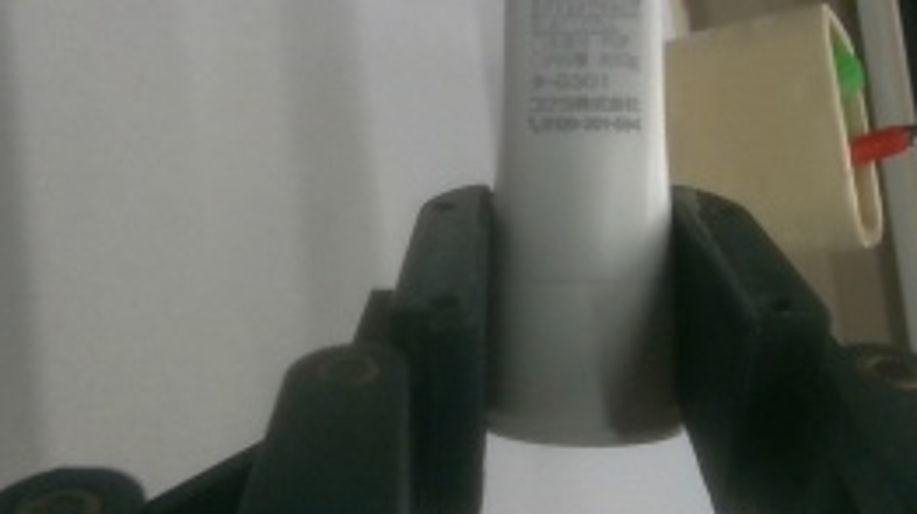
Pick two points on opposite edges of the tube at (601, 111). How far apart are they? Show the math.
True span ≈ 1.7 cm
Edges: (502, 111), (663, 111)
Span in pixels = 663 - 502 = 161 px
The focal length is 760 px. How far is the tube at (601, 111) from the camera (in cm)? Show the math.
Depth = focal length × true span / span in pixels = 760 × 1.7 / 161 = 8.0 cm
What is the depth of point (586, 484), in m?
0.29
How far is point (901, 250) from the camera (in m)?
1.28
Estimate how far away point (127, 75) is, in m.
0.15
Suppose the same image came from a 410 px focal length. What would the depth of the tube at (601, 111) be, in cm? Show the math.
Depth = focal length × true span / span in pixels = 410 × 1.7 / 161 = 4.3 cm
